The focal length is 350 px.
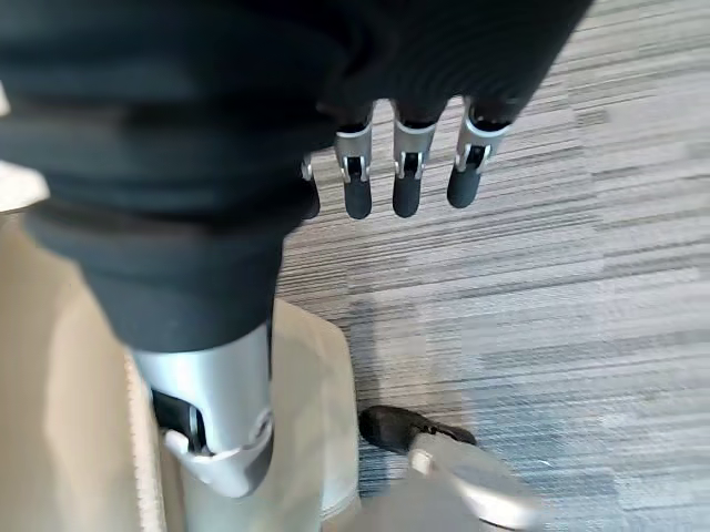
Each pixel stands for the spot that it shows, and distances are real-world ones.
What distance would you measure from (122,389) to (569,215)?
656mm

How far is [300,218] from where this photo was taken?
0.067 m

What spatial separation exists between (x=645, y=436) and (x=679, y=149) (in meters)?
0.455

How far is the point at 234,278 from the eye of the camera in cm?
6.1

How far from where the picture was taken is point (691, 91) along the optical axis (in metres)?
0.576

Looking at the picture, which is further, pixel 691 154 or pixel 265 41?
pixel 691 154

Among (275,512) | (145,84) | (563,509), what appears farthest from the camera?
(563,509)

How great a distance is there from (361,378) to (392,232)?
26.8cm

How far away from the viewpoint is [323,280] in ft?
2.148

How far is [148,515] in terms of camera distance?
0.480 feet

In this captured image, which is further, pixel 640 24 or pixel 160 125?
pixel 640 24

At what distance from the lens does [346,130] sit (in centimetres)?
11.6

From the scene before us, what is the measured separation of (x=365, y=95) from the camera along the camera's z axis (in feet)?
0.208

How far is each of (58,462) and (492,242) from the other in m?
0.607

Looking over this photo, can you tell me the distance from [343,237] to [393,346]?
0.223 m

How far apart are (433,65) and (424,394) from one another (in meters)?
0.572

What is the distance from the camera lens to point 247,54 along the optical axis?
0.144 ft

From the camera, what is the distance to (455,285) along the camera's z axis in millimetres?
598

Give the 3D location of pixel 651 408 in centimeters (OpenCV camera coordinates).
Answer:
(44.9, 17.9, 50.9)

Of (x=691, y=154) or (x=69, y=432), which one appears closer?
(x=69, y=432)

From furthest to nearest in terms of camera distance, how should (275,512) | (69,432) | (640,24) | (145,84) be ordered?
(640,24), (275,512), (69,432), (145,84)

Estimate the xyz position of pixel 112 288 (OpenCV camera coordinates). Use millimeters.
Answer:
(-38, 1, 58)

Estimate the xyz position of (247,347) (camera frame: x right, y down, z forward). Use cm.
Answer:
(-1.9, 1.3, 7.3)
